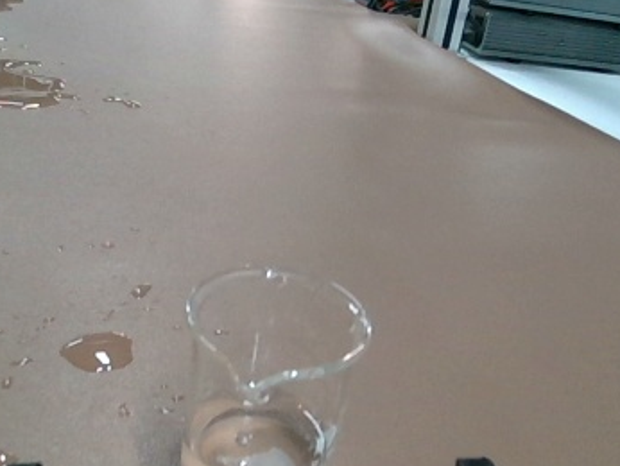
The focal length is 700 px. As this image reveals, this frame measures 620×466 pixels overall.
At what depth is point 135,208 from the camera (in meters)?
0.358

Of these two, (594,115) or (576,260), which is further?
(594,115)

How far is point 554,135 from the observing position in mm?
582

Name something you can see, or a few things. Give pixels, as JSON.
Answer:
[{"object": "fragile glass beaker", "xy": [269, 402]}]

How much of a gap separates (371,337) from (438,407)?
1.72 inches

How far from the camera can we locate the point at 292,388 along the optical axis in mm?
252

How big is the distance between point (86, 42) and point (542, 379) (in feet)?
1.718

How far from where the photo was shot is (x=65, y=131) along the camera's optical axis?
1.432ft

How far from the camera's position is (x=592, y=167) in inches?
20.62

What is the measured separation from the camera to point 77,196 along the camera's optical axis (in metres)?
0.360

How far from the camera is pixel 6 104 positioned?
1.521 ft

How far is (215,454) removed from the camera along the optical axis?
0.691 feet

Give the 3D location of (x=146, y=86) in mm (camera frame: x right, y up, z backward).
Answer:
(-129, 115, -540)

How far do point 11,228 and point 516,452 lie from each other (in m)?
0.238

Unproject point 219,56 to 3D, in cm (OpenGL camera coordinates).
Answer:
(-8.7, 16.9, -65.9)

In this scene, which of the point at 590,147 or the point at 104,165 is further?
the point at 590,147

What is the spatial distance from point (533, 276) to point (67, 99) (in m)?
0.338

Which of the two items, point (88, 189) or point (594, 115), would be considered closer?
point (88, 189)
